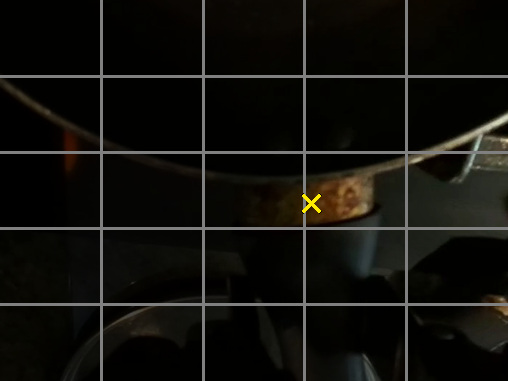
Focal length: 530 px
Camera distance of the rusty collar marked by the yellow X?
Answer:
138 mm
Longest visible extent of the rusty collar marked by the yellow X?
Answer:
36 mm
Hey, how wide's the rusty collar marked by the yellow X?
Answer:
11 mm
